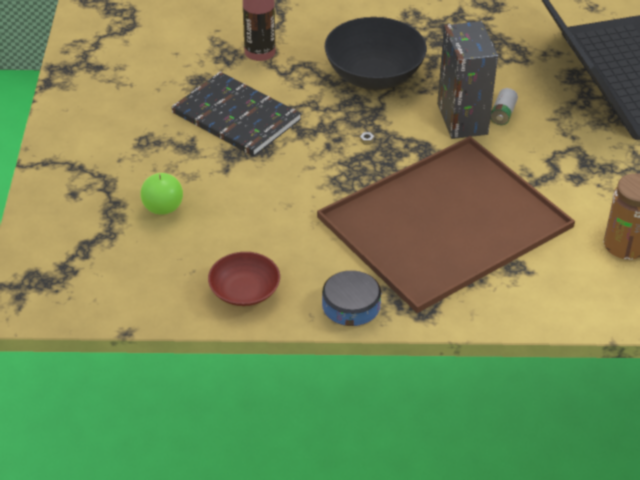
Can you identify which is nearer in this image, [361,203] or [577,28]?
[361,203]

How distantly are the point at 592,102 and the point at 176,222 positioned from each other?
750 mm

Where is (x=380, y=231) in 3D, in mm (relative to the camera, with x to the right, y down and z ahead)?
(93, -13, 2048)

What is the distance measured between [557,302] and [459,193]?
263mm

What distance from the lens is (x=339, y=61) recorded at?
7.639 feet

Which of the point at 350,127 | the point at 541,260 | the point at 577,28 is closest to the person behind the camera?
the point at 541,260

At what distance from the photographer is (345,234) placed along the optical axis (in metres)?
2.043

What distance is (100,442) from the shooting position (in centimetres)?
281.3

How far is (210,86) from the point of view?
2.285 metres

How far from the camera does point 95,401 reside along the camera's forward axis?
2.891 m

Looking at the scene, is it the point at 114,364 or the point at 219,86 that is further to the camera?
the point at 114,364

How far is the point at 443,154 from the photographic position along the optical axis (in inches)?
85.57

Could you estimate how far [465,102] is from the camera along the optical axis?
7.085 ft

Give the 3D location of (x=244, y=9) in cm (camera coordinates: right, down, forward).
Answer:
(-13.0, -39.6, 229.9)

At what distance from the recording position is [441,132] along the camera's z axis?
2.222 metres

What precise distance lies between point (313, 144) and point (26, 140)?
472mm

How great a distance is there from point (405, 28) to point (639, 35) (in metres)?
0.428

